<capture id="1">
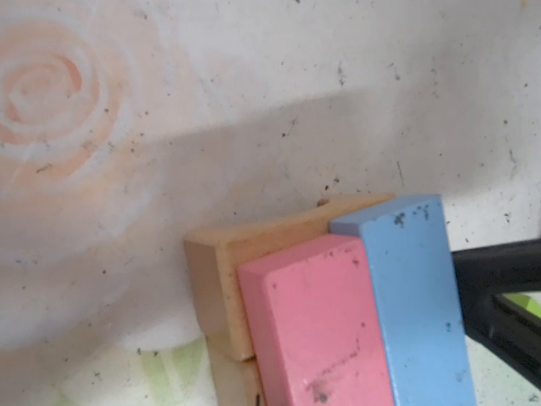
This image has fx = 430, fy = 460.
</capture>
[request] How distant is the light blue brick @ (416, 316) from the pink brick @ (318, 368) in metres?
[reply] I'd say 0.031 m.
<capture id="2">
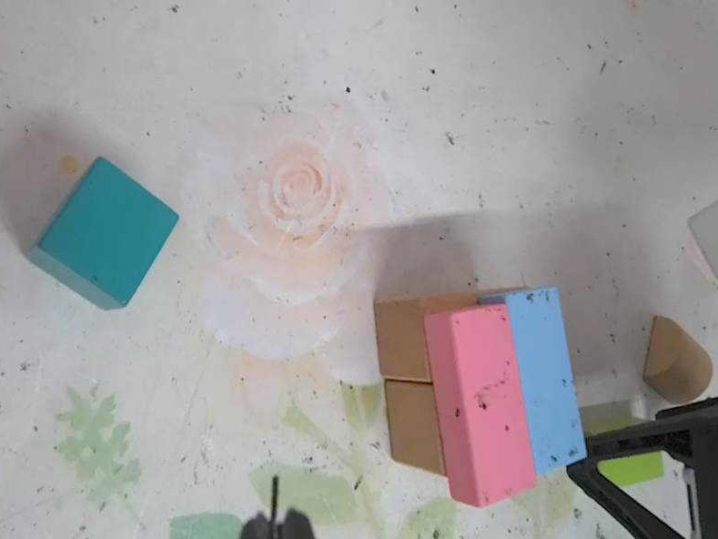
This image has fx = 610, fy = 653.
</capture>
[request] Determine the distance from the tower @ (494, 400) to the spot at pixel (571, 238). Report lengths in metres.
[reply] I'd say 0.136 m.
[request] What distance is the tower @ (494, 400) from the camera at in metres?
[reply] Around 0.227 m.
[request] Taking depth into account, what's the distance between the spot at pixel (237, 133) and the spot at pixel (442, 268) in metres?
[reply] That's roughly 0.109 m.
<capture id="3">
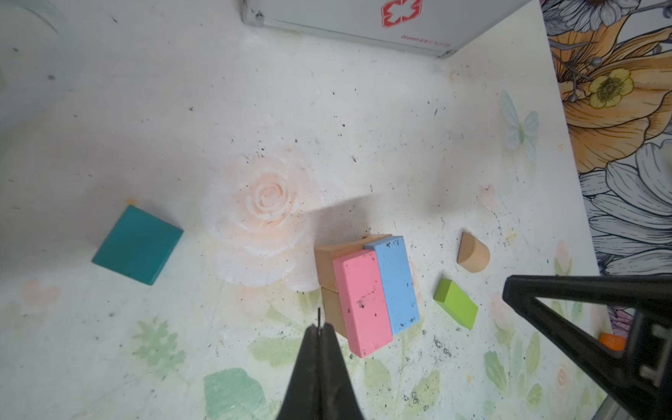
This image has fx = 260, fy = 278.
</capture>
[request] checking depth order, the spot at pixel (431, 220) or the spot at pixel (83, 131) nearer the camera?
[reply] The spot at pixel (83, 131) is the nearer one.
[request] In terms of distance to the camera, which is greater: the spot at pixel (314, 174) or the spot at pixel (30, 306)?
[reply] It would be the spot at pixel (314, 174).
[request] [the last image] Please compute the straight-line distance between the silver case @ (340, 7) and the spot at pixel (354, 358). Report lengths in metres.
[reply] Roughly 0.268 m in a straight line.
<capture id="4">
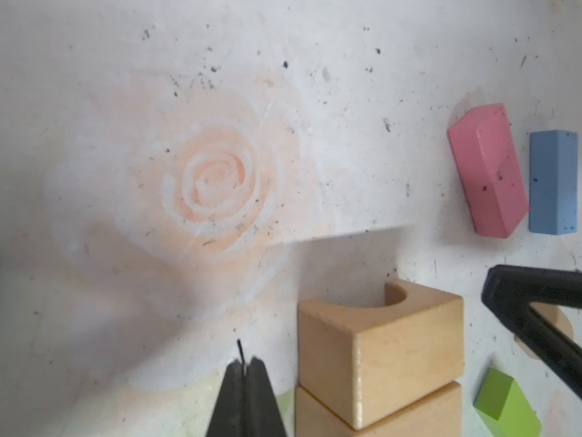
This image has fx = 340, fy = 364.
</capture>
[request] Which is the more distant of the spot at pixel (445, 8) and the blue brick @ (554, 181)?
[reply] That's the blue brick @ (554, 181).
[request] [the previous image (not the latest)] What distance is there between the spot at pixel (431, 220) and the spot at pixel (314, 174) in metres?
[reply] They're about 0.143 m apart.
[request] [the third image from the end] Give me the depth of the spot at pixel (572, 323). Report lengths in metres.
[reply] Estimated at 0.326 m.
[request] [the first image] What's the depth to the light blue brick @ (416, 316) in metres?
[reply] 0.112 m, roughly.
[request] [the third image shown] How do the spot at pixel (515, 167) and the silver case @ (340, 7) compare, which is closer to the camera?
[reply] The silver case @ (340, 7) sits closer.
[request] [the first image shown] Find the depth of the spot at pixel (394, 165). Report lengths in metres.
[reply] About 0.168 m from the camera.
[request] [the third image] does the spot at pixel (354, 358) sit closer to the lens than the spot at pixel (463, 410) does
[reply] Yes
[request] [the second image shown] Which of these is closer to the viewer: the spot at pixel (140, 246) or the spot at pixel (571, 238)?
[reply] The spot at pixel (140, 246), it seems.
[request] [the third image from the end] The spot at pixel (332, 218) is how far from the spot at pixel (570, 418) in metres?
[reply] It's about 0.114 m.
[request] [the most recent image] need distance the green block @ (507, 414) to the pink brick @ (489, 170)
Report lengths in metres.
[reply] Best guess: 0.125 m.
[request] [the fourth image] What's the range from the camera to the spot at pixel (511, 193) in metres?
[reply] The depth is 0.196 m.
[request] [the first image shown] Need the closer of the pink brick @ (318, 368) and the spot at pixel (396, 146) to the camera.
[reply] Looks like the pink brick @ (318, 368).
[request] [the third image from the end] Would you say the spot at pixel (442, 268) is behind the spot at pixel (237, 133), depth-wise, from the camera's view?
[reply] Yes
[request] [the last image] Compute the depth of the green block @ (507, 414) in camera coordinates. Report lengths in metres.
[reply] Its depth is about 0.212 m.
